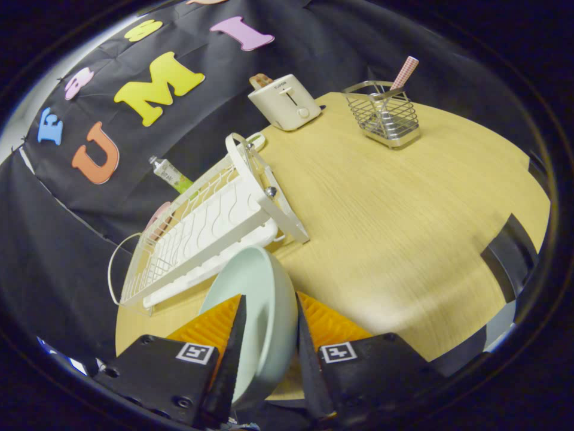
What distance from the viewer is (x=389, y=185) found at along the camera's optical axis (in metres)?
0.20

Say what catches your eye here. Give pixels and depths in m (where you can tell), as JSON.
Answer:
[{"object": "cream toaster", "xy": [285, 102], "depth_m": 0.394}, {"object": "white dish rack", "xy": [206, 230], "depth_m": 0.334}, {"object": "round wooden table", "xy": [397, 227], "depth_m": 0.164}, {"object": "pink checked spoon handle", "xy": [404, 72]}, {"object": "wire basket", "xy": [384, 115]}, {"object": "pale mint plate", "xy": [266, 293]}]

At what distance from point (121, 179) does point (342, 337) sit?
103.5 centimetres

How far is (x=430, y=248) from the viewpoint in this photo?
13.1 centimetres

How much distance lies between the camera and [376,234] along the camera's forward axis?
172 millimetres

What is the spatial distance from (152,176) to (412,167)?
92.8cm

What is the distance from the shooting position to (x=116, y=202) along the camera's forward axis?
70.4cm

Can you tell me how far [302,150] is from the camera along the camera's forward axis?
0.37 m

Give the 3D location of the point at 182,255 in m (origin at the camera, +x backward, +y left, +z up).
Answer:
(-0.322, 0.200, -0.088)

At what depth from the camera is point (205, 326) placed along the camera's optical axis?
85mm

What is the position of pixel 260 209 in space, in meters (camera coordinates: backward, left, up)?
(-0.159, 0.021, 0.005)

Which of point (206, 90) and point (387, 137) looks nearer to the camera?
point (387, 137)

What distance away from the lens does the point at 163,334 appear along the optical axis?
22.7cm

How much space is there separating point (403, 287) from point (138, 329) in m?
0.54

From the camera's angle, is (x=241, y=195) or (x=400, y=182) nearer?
(x=400, y=182)

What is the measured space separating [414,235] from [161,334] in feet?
1.41

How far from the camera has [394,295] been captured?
12.3cm

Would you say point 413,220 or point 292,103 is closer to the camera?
point 413,220
